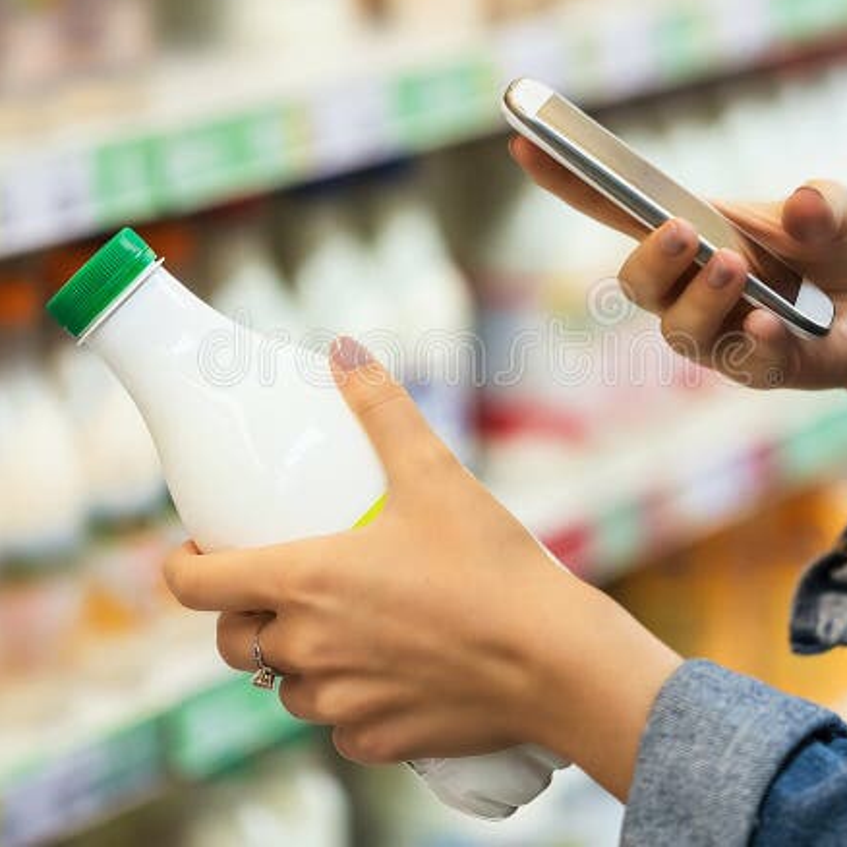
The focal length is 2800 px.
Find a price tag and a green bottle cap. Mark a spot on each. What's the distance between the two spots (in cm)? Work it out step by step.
Price tag: at (43, 200), depth ~ 129.9 cm
Green bottle cap: at (101, 281), depth ~ 96.5 cm
Difference across the image ~ 8.5 cm
Depth difference = 129.9 - 96.5 = 33.4 cm
Distance = sqrt(difference across the image**2 + depth difference**2) = sqrt(8.5**2 + 33.4**2) = 34.5 cm
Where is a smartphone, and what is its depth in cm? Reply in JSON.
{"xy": [662, 200], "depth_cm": 103.7}
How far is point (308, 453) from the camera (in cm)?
97.1
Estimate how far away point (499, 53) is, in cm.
154.8
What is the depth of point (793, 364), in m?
1.109
